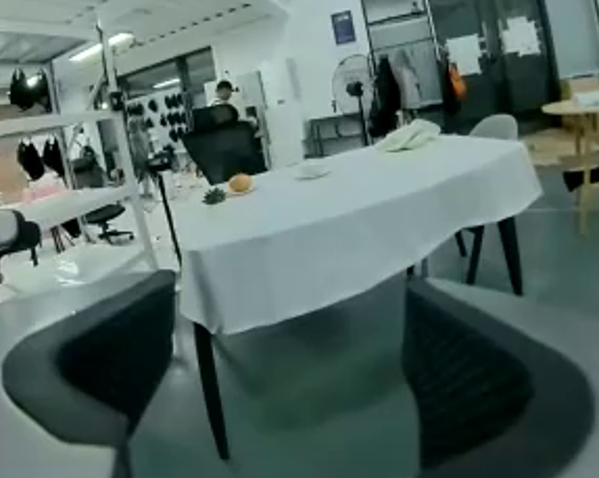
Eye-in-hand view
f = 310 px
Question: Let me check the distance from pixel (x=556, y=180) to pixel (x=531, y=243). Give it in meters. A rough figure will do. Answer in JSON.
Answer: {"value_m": 1.1}

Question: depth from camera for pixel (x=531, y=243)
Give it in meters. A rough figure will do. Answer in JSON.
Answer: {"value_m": 1.7}

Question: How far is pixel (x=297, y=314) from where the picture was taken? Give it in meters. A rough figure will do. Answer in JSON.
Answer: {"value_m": 0.8}

